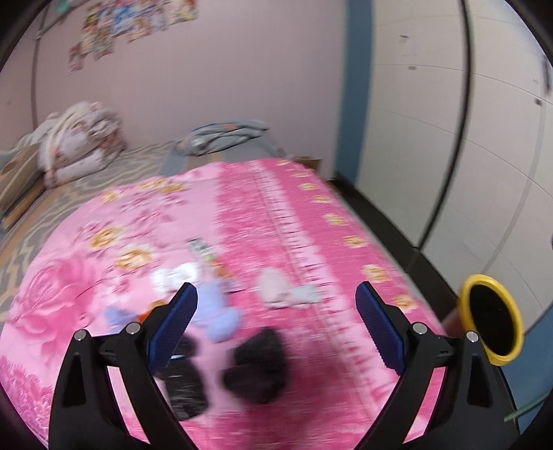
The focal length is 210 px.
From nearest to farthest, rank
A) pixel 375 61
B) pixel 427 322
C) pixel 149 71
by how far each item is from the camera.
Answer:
pixel 427 322 < pixel 375 61 < pixel 149 71

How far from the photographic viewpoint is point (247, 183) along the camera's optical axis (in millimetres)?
612

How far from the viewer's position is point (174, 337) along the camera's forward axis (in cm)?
7.6

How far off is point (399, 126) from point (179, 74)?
1.536 meters

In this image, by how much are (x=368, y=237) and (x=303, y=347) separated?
0.320 m

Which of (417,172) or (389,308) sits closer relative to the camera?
(389,308)

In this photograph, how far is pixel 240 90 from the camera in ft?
4.407

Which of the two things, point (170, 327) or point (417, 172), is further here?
point (417, 172)

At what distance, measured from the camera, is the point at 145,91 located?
115.0 centimetres

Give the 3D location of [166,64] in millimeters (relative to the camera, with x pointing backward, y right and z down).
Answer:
(-1072, -827, -1189)

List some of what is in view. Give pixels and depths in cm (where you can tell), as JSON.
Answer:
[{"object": "yellow-rimmed black bin", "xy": [490, 320]}, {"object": "flat black packet", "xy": [185, 384], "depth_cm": 16.1}, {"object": "small wrapper", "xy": [200, 247], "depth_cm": 35.3}, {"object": "white crumpled tissue", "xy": [280, 289], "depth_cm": 28.4}, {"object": "pink flowered bedspread", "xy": [283, 221], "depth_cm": 47.0}]

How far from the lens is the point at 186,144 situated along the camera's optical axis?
3.297 feet

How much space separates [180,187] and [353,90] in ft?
4.724

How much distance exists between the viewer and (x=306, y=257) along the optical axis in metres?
0.380

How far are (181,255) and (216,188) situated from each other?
28.3cm

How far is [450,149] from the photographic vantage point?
0.670 m

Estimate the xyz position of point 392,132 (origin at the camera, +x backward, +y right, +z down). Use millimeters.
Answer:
(-1039, 680, -548)

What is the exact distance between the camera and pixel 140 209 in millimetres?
500
